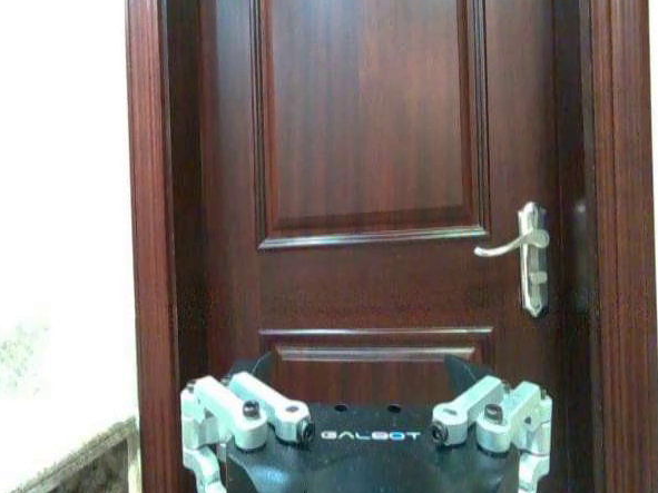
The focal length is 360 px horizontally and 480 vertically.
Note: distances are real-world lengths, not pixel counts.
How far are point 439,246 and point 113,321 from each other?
0.619 meters

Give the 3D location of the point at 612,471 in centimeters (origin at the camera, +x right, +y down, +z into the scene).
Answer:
(40.2, 23.9, 49.5)

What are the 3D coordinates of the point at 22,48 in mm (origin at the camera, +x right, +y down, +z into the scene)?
(-617, -300, 750)

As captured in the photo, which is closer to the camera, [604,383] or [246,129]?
[604,383]

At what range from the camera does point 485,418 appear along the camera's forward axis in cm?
12.9

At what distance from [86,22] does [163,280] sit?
0.415 m

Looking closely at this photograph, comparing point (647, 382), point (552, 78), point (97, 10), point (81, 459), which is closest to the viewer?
point (647, 382)

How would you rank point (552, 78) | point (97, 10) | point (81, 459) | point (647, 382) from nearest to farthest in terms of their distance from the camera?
point (647, 382) → point (81, 459) → point (552, 78) → point (97, 10)

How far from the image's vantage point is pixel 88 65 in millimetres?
715

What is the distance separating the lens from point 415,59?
659mm

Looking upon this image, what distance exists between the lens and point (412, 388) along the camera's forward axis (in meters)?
0.670

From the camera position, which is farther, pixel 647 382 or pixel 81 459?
pixel 81 459

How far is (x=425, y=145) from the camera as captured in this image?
65.7 cm

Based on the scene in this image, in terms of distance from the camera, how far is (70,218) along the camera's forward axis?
724 millimetres

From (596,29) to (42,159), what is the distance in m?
0.990

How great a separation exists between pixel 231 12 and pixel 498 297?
0.666 meters

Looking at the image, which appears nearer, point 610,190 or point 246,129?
point 610,190

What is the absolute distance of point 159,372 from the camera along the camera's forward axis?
667 mm

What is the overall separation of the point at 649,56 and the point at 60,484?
96.3 centimetres

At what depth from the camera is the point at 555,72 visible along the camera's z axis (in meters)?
0.598

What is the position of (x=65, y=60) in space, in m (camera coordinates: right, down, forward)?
(-0.519, -0.275, 0.727)

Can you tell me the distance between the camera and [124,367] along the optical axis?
684 millimetres

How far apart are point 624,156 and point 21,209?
106.6 cm
